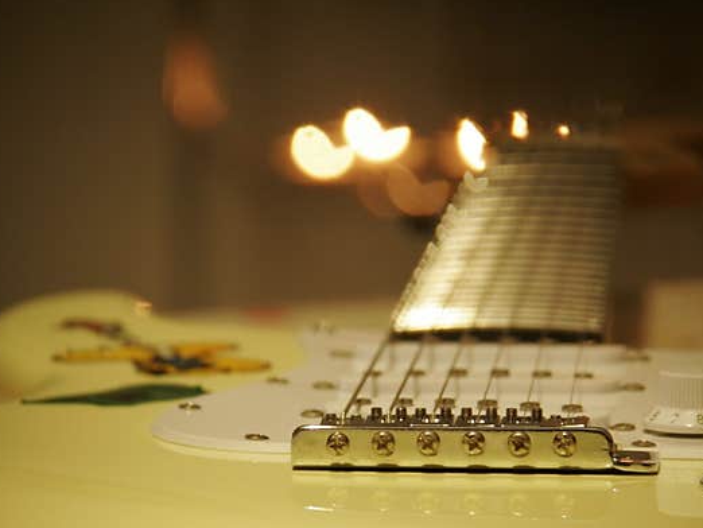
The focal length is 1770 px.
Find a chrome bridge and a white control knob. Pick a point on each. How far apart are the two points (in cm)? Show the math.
Chrome bridge: at (463, 442), depth: about 40.4 cm
White control knob: at (696, 406), depth: about 41.9 cm
Gap in the image plane: about 5.7 cm
Depth gap = 41.9 - 40.4 = 1.5 cm
Distance = sqrt(gap in the image plane^2 + depth gap^2) = sqrt(5.7^2 + 1.5^2) = 5.9 cm
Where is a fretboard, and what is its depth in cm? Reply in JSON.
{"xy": [521, 248], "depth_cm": 56.3}
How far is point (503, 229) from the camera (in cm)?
57.2
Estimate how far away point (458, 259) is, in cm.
56.1
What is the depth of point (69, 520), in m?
0.380
